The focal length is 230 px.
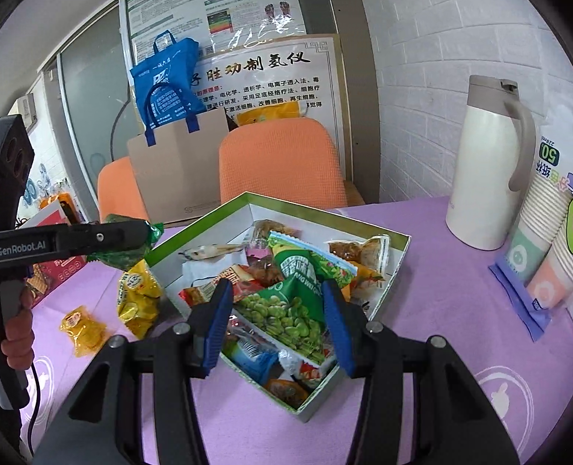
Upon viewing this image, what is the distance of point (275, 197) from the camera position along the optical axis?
2.175ft

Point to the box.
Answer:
(395,258)

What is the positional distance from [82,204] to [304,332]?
1846 millimetres

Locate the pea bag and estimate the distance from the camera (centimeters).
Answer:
(286, 312), 11.6 centimeters

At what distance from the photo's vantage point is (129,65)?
655 millimetres

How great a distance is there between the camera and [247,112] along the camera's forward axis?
0.851 metres

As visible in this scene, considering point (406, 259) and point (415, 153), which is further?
point (415, 153)

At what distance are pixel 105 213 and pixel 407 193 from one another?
52.09 inches

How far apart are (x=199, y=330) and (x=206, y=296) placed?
0.533 ft

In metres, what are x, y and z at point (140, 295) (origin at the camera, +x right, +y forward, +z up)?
(-0.174, 0.225, -0.077)

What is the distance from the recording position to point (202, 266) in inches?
11.28

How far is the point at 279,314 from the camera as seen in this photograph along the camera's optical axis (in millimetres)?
116

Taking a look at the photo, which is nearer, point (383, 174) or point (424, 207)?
point (424, 207)

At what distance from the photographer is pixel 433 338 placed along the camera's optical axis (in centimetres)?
6.6

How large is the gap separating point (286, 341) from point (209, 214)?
274 millimetres

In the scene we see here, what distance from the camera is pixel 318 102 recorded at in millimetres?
834

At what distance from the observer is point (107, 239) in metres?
0.110

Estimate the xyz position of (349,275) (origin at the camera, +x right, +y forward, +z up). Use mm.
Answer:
(40, 141, -28)

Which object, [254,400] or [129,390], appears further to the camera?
[254,400]
